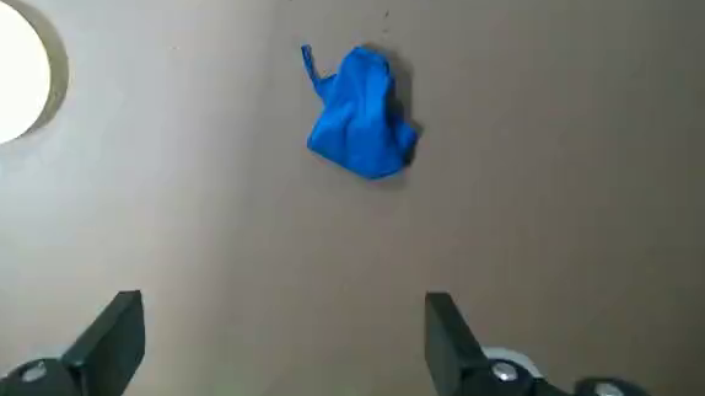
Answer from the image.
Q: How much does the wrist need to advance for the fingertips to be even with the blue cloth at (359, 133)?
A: about 40.2cm
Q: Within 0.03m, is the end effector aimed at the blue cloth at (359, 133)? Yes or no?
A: no
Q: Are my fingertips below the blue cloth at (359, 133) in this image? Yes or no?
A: yes
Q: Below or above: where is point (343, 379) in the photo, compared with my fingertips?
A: below
